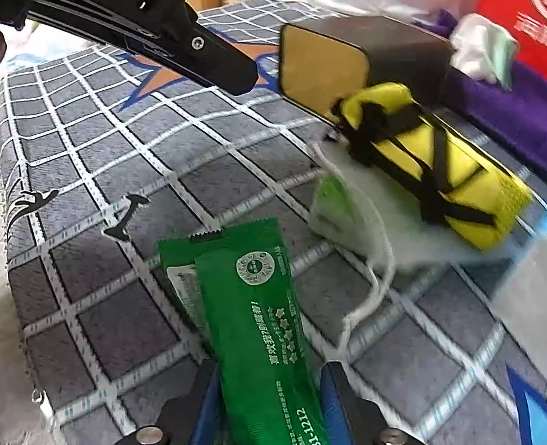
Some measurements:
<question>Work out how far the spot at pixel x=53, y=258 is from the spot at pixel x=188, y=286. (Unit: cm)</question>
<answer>8.1 centimeters</answer>
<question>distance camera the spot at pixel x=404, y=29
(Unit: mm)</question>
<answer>227 millimeters</answer>
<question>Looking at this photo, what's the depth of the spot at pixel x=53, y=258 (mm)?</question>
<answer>147 millimeters</answer>
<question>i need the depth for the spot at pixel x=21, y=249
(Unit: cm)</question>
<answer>14.7 centimeters</answer>
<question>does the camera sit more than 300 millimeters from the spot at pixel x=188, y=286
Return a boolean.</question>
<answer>false</answer>
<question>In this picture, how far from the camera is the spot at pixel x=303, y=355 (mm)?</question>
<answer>111 millimeters</answer>
